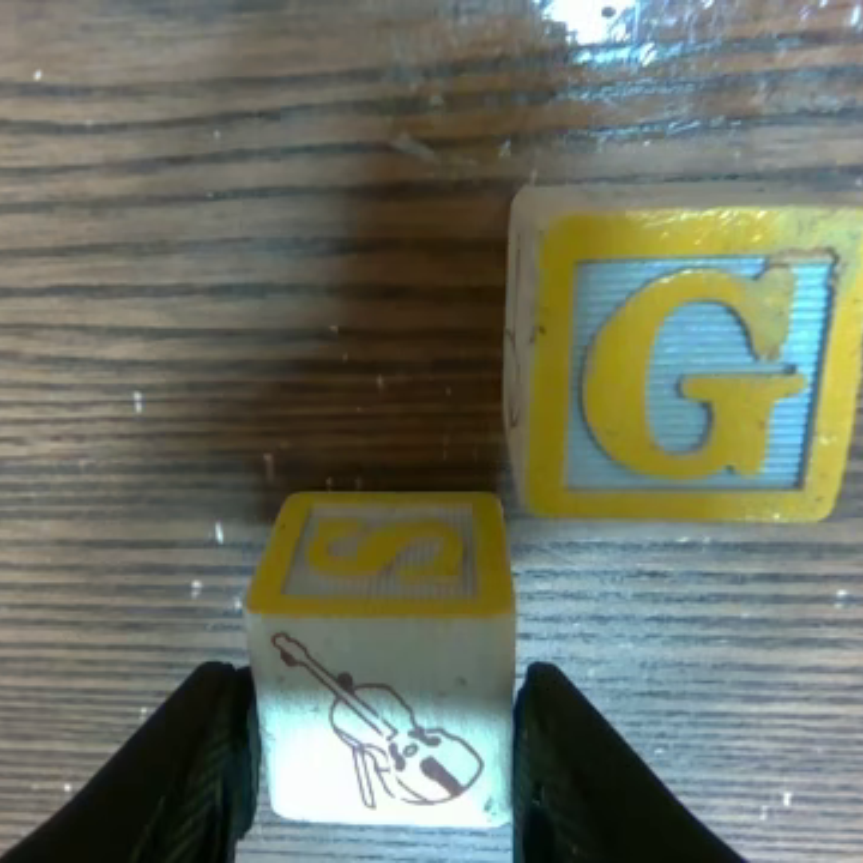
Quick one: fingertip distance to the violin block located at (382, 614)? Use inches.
0.7 inches.
